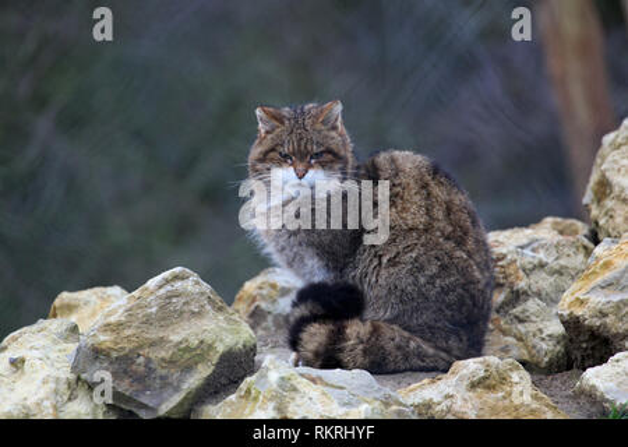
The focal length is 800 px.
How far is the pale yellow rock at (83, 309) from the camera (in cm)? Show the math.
Opposite edges: (48, 317), (128, 292)
True size: about 39.4 cm
Apparent size = sqrt((128 - 48)^2 + (317 - 292)^2) = 84 px
Distance = focal length * true size / apparent size = 800 * 39.4 / 84 = 375.2 cm
